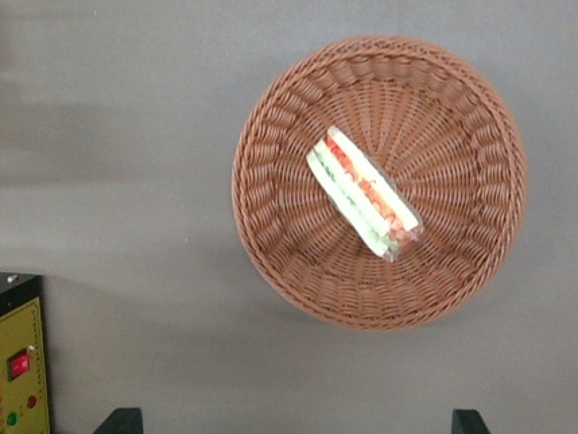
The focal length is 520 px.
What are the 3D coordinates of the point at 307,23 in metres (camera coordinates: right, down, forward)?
(0.021, -0.199, 0.553)

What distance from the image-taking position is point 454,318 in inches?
23.04

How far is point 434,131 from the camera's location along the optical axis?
0.540 meters

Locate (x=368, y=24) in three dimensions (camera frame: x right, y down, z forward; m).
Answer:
(0.083, -0.198, 0.546)

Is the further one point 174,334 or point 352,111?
point 174,334

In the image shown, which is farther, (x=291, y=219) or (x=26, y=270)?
(x=26, y=270)

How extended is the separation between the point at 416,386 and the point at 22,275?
1.561ft

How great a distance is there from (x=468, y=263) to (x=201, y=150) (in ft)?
1.027

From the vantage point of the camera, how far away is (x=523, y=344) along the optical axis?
580 mm

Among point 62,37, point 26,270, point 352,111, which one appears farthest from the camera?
point 26,270

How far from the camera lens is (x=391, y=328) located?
0.539m

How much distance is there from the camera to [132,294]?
62.6cm

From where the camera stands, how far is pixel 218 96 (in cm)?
57.7

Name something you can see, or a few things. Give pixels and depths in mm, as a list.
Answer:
- basket (472, 268): 528 mm

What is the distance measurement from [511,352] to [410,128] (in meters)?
0.288

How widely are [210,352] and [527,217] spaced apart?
0.398m

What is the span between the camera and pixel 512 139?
1.612ft

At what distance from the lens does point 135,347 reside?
637 millimetres
